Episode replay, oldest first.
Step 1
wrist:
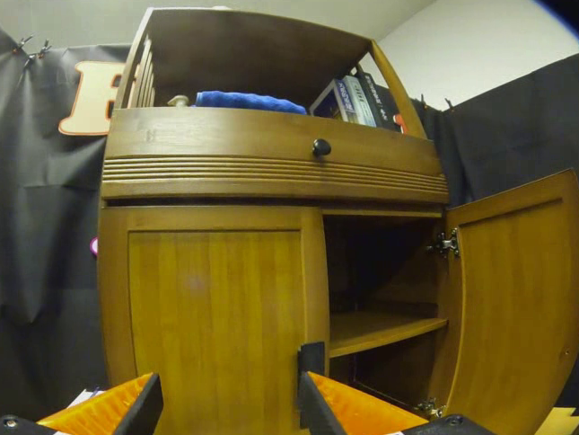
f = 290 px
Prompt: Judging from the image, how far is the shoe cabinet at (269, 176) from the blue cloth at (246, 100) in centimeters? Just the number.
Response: 16.9

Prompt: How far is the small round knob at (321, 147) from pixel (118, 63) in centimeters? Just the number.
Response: 90.9

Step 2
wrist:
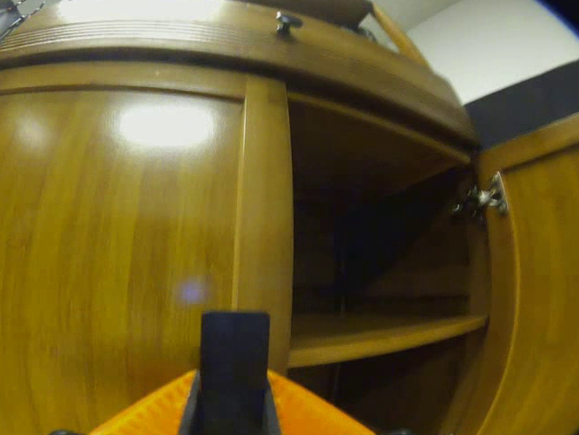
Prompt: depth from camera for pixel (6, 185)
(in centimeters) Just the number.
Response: 10.1

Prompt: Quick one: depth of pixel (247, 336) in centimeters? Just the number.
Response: 11.0

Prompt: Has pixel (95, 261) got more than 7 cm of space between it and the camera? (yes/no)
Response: Yes.

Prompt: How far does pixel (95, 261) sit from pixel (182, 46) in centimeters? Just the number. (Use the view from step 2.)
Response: 17.9

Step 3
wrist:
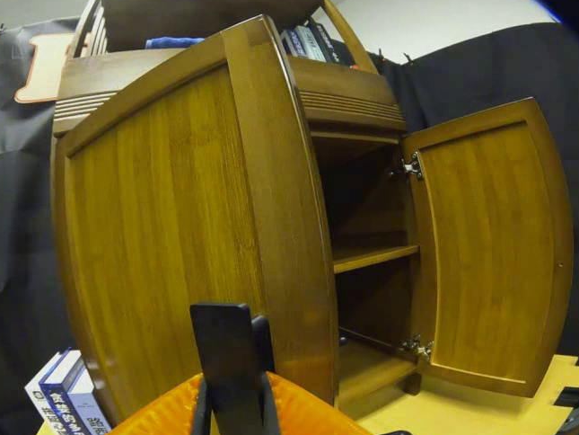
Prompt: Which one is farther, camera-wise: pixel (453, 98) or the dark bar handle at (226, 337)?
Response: pixel (453, 98)

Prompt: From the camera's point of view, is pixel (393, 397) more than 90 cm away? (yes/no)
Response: No.

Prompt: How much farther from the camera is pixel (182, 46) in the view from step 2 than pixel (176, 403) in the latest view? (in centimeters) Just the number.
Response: 8.0

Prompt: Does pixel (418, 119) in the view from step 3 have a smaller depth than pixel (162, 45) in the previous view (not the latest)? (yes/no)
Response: No.

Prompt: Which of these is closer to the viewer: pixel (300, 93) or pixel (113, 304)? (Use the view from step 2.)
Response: pixel (113, 304)

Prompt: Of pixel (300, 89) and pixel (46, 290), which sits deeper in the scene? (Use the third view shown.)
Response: pixel (46, 290)

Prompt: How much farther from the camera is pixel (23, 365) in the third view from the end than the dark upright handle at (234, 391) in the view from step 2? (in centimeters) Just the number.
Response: 26.3

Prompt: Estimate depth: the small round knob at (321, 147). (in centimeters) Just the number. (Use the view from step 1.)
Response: 37.8

